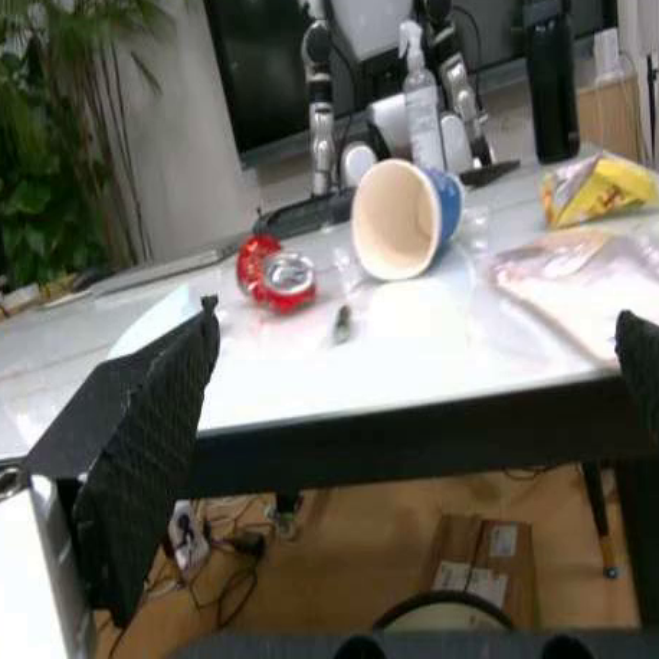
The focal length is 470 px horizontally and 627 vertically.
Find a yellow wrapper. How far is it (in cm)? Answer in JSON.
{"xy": [589, 190], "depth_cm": 41.5}
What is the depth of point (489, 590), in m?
0.91
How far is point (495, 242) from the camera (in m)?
0.46
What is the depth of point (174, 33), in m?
2.69
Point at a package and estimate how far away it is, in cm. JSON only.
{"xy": [479, 557], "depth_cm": 98.0}
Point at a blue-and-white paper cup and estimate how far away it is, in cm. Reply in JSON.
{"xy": [406, 216], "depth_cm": 43.4}
